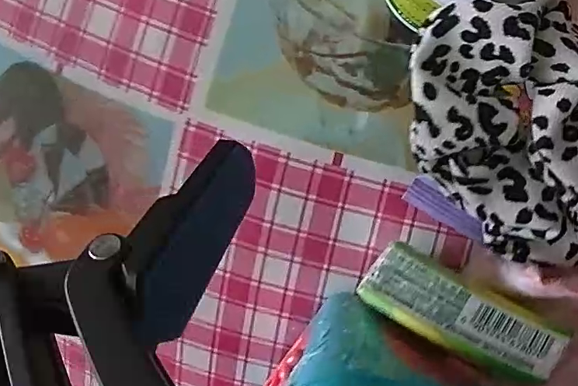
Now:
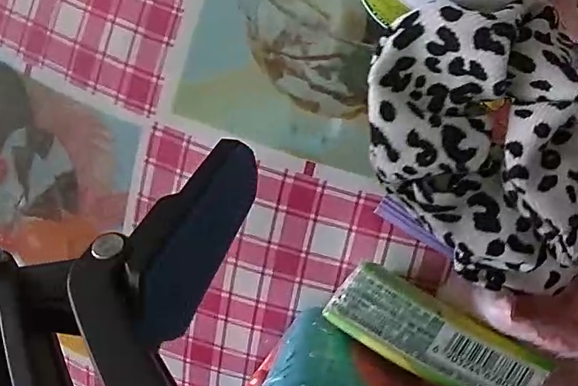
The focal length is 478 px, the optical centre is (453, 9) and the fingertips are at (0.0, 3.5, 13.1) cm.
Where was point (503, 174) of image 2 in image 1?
[529, 148]
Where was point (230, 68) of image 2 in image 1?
[261, 66]
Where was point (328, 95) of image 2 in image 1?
[354, 90]
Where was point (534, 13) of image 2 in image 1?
[551, 7]
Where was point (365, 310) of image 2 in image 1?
[397, 285]
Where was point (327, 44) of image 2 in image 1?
[353, 43]
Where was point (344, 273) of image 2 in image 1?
[370, 258]
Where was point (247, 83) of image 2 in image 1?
[277, 80]
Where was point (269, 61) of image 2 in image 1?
[298, 59]
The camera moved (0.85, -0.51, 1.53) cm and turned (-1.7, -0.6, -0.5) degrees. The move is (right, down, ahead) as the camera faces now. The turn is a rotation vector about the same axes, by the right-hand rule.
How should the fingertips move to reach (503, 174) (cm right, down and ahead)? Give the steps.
Same point in image 1: (529, 148)
Lens distortion: small
With the camera's turn undone = (529, 148) rotated by (1.7, 0.6, 0.5) degrees = (532, 134)
Disparity in y = 134 - 174 = -40 px
Pixels from centre = 134 - 9 = 125 px
Depth = (focal length * move down - pixels from centre * move ahead) / disparity = (478 * (-0.51) - 125 * 1.53) / (-40) = (-243.78 - 191.25) / (-40) = -435.03 / (-40) = 10.9 cm
Right of the camera = (x - centre x) * depth / focal length = (503 - 453) * 10.9 / 478 = 1.1 cm
Down from the camera = (y - centre y) * depth / focal length = (174 - 9) * 10.9 / 478 = 3.8 cm
Offset = (right, down, depth) - fingertips = (1.1, 3.8, 10.9) - (0.0, 3.5, 13.1) = (1.1, 0.3, -2.2) cm
Is that point where the fingertips would close? yes
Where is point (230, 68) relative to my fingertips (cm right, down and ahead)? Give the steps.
Same point in image 1: (261, 66)
Lens distortion: too large to triangulate
Depth: about 15.7 cm
Right of the camera: about -8.0 cm
Down from the camera: about 2.1 cm
Offset = (right, down, depth) - fingertips = (-8.0, 2.1, 15.7) - (0.0, 3.5, 13.1) = (-8.0, -1.4, 2.6) cm
Is that point where the fingertips would close? no
